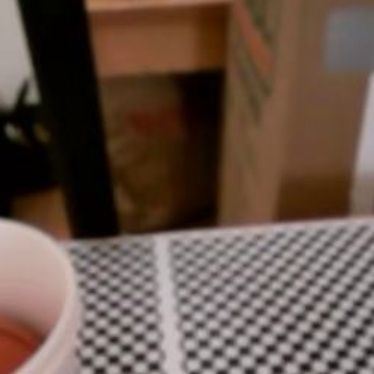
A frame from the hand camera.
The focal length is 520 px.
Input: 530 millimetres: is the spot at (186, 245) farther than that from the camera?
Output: Nope.
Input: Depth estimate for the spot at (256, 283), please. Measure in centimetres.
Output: Roughly 30.0 centimetres.
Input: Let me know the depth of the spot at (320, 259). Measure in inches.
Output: Roughly 12.5 inches.
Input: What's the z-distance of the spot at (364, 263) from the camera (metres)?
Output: Roughly 0.312 metres.
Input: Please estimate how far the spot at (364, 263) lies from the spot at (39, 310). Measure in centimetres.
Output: Roughly 20.3 centimetres.
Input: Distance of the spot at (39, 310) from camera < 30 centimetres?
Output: Yep.
